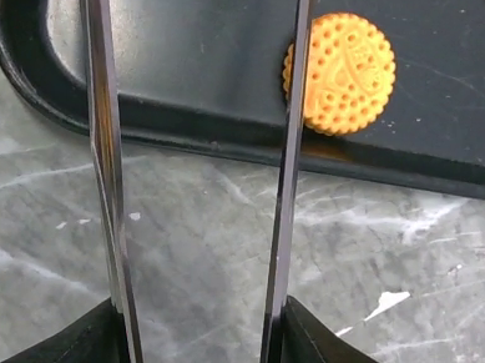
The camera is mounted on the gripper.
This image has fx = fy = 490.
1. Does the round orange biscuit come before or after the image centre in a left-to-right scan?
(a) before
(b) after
(b) after
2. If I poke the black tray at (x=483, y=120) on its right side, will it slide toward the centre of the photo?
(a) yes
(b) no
(a) yes
